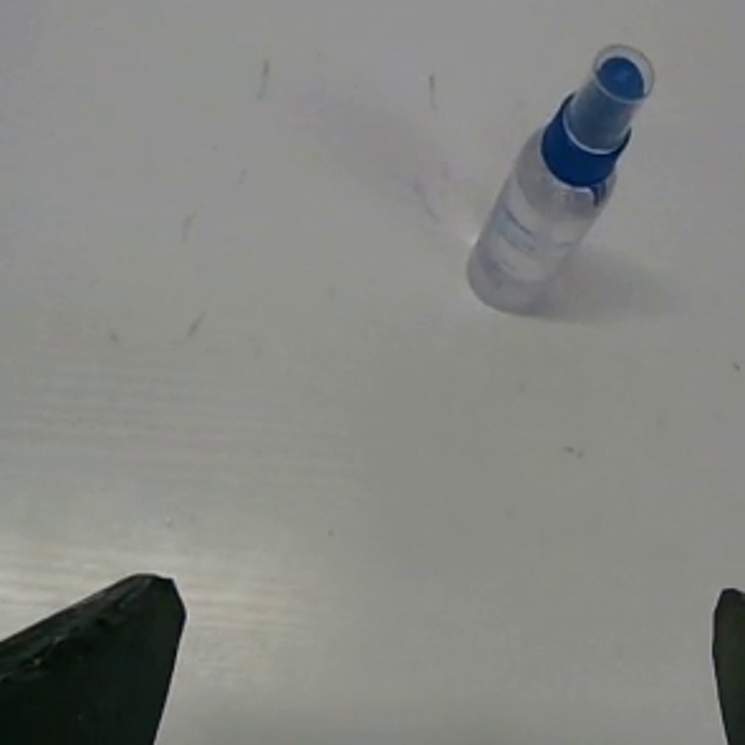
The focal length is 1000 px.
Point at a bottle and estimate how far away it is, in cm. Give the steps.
Position in the image: (561, 185)
Endpoints: (521, 157), (607, 200)
Apparent span = √((607 - 521)² + (200 - 157)²) = 96 px
Physical span ≈ 2.9 cm
Depth = focal length · physical span / apparent span = 1000 · 2.9 / 96 = 30.2 cm
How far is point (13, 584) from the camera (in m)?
0.320
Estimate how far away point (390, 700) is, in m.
0.338
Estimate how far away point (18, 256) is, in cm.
34.0
